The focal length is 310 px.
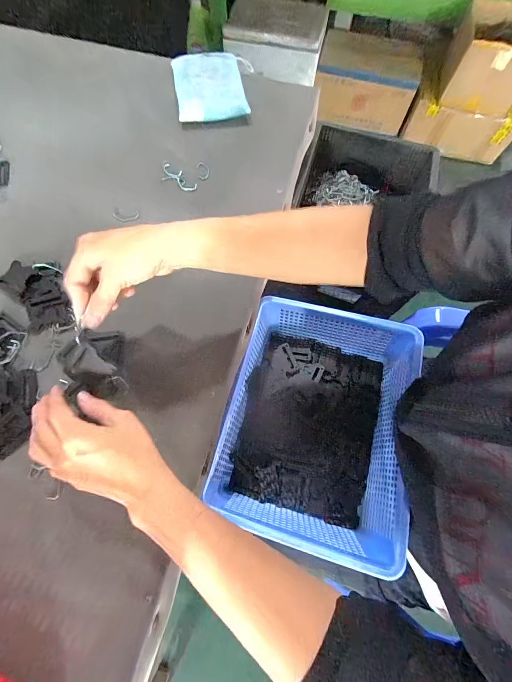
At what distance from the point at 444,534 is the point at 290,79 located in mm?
1829

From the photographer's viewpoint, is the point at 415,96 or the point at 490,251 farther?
the point at 415,96

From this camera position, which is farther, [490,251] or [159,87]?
[159,87]

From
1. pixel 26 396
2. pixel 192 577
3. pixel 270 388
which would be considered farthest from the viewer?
pixel 270 388

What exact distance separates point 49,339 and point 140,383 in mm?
131

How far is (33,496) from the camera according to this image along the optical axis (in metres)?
0.320

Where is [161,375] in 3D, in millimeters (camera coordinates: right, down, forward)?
(-113, 41, 371)

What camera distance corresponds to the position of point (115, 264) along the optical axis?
0.286 m

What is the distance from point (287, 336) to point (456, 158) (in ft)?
5.348

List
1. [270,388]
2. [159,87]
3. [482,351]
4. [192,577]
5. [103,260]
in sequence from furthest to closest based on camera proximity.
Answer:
[159,87]
[270,388]
[103,260]
[192,577]
[482,351]

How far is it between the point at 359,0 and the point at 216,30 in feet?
2.243

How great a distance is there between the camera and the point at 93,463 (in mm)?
258

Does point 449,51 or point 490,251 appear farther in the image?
point 449,51

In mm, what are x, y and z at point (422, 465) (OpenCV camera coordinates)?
(137, 103, 255)

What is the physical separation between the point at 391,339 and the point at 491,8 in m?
1.918

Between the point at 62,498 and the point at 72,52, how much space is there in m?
0.797

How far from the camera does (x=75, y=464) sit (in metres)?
0.258

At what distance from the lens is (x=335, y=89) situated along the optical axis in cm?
134.2

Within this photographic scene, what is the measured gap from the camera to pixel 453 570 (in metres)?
0.194

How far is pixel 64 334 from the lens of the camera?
15.08 inches

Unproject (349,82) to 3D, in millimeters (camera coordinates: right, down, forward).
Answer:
(399, -1106, 1322)

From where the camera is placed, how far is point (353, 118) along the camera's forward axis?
4.909 ft

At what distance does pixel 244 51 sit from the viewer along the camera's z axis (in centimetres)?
129.7
